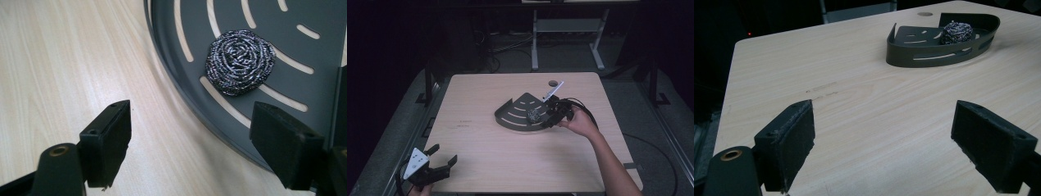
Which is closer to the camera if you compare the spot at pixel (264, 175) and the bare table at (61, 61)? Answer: the spot at pixel (264, 175)
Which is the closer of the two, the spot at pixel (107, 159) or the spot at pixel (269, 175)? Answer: the spot at pixel (107, 159)
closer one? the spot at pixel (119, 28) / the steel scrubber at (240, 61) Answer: the steel scrubber at (240, 61)
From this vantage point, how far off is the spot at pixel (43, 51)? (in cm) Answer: about 23.0 cm
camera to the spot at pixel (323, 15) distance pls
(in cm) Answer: about 19.2 cm
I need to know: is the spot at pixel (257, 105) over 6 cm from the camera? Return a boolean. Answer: true
